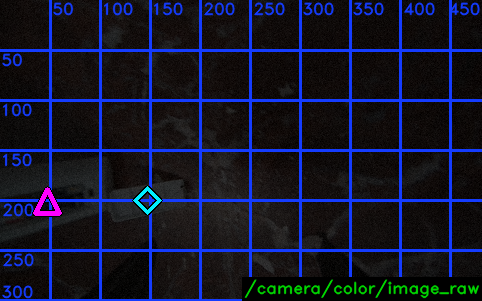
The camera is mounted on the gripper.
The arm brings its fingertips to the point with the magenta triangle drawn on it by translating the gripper 0.13m left, 0.00m up and 0.03m forward.
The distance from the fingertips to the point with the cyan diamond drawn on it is 0.09m.
